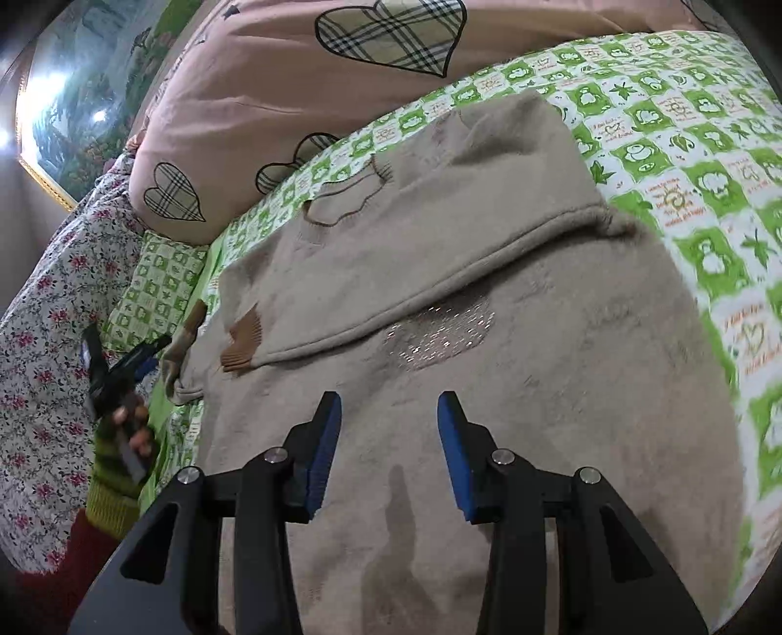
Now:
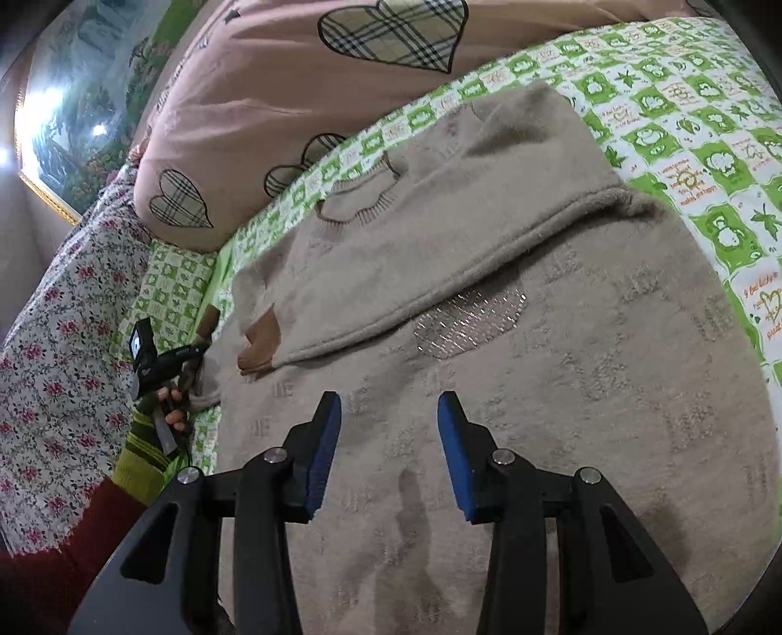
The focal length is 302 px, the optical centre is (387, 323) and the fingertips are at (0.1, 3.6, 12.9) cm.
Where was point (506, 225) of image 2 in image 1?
[485, 238]
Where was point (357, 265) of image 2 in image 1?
[338, 270]
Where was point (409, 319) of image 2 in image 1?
[381, 328]
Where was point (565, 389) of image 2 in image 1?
[525, 410]
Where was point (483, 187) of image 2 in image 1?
[466, 197]
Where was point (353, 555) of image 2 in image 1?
[320, 554]
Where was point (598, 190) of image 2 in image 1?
[578, 208]
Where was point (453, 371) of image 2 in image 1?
[420, 383]
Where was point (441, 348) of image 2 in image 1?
[409, 359]
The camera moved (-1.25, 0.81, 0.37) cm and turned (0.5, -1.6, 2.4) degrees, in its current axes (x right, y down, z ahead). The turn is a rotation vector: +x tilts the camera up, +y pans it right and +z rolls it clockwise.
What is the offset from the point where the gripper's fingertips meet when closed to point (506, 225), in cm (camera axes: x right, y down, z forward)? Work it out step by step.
Same point in image 1: (485, 238)
Lens distortion: too large to triangulate
Estimated depth ≈ 18.2 cm
Right of the camera ≈ 7.9 cm
Down from the camera ≈ -6.5 cm
Offset = (right, down, depth) - fingertips = (7.9, -6.5, 18.2) - (0.1, 3.6, 12.9) = (7.8, -10.1, 5.3) cm
Between the fingers? no
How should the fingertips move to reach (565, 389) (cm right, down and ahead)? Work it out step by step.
Same point in image 1: (525, 410)
Lens distortion: too large to triangulate
Estimated depth ≈ 11.8 cm
Right of the camera ≈ 8.1 cm
Down from the camera ≈ 3.0 cm
Offset = (right, down, depth) - fingertips = (8.1, 3.0, 11.8) - (0.1, 3.6, 12.9) = (8.0, -0.6, -1.1) cm
Between the fingers? no
